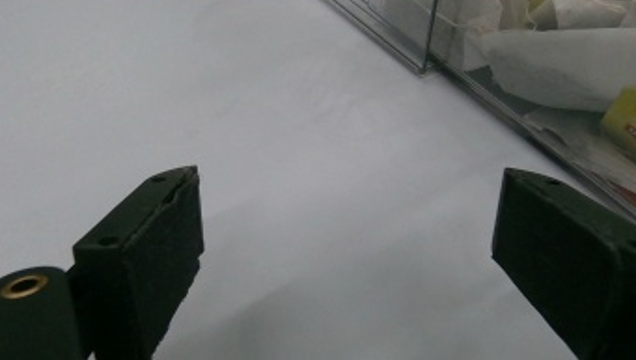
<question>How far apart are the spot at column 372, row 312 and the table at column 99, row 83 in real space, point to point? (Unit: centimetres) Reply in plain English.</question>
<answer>Straight-line distance, the spot at column 372, row 312 to the table at column 99, row 83: 15.9 centimetres.</answer>
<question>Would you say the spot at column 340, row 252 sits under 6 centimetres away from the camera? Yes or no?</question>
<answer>no</answer>
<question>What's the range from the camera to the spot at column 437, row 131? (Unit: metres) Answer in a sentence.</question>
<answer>Relative to the camera, the spot at column 437, row 131 sits at a depth of 0.156 metres.</answer>
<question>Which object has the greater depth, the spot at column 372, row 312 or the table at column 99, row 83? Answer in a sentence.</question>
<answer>Between the spot at column 372, row 312 and the table at column 99, row 83, the one lying at greater depth is the table at column 99, row 83.</answer>
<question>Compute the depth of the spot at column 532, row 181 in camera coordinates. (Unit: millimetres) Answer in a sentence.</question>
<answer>In camera coordinates, the spot at column 532, row 181 has a depth of 85 millimetres.</answer>
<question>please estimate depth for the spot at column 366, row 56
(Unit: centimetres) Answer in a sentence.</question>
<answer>The distance from the camera to the spot at column 366, row 56 is 18.5 centimetres.</answer>
